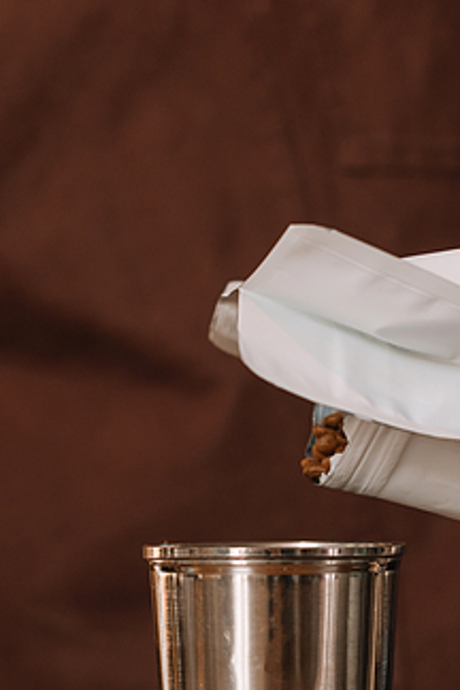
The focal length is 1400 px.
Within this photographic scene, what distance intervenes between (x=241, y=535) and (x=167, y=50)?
0.95 feet

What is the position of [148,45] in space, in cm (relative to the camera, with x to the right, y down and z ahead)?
(-5, -18, 83)

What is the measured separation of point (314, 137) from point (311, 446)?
38 centimetres

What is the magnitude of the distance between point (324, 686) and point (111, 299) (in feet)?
1.44

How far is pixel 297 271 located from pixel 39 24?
0.46 metres

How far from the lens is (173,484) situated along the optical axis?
805 millimetres

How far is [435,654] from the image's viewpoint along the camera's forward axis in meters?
0.76

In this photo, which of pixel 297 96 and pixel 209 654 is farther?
pixel 297 96

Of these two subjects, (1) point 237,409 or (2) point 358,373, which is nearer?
(2) point 358,373

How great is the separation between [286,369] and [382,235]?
37 centimetres

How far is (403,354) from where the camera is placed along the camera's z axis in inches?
17.5

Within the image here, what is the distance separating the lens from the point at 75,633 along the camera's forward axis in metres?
0.83

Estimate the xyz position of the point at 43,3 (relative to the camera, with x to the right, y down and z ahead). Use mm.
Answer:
(-112, -205, 844)

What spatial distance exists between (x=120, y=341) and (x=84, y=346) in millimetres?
31

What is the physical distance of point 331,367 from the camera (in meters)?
0.43

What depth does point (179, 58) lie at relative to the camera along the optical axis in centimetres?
83

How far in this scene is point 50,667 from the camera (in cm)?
83

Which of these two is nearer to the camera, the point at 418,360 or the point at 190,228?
the point at 418,360

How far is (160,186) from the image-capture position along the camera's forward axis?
824 mm

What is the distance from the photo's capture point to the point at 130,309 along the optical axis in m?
0.82

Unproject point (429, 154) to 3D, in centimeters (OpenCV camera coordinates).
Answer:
(11, -11, 80)
